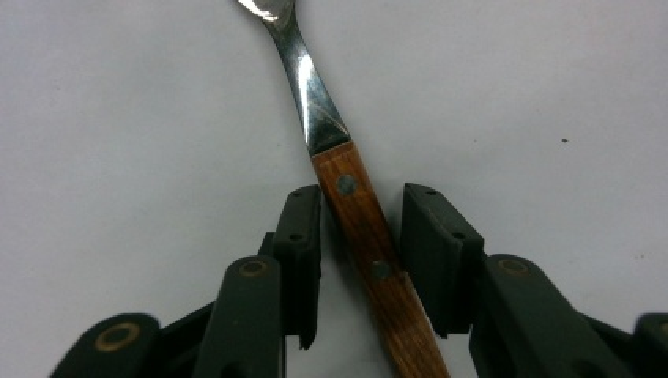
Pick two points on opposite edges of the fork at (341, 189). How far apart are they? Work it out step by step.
Actual span ≈ 1.3 cm
Endpoints: (326, 196), (368, 178)
Apparent span = √((368 - 326)² + (196 - 178)²) = 46 px
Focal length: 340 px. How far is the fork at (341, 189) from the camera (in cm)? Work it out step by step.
Distance from the camera = focal length × actual span / apparent span = 340 × 1.3 / 46 = 9.6 cm
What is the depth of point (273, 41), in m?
0.103
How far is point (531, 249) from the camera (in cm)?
11.1
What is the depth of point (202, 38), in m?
0.103
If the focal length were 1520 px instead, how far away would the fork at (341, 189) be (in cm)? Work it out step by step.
Distance from the camera = focal length × actual span / apparent span = 1520 × 1.3 / 46 = 43.0 cm
